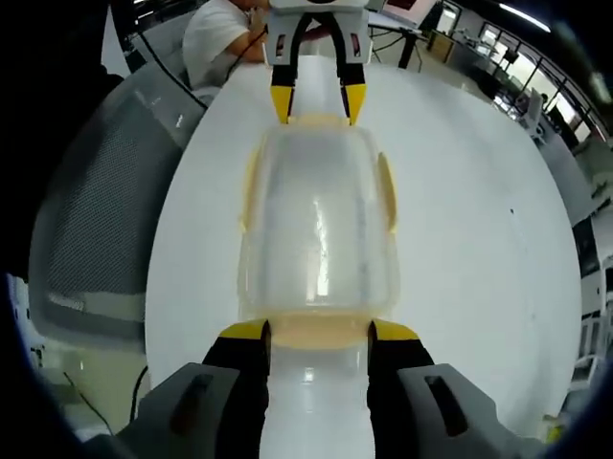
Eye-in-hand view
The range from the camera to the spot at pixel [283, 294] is 15.3 centimeters.
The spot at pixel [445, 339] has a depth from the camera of 17.6 centimeters.
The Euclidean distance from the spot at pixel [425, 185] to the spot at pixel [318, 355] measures 25.3 centimeters.
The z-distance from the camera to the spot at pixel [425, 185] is 25.0 centimeters.
